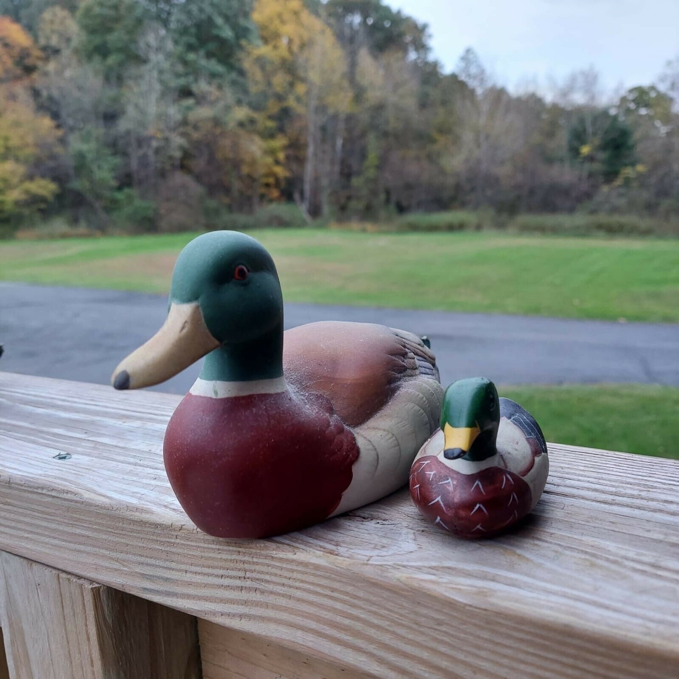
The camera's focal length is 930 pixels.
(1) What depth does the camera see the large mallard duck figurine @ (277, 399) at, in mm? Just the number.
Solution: 440
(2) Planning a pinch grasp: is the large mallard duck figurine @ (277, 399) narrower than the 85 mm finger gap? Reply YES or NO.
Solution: NO
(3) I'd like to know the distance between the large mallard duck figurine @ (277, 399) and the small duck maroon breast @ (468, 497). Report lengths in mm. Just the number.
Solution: 100
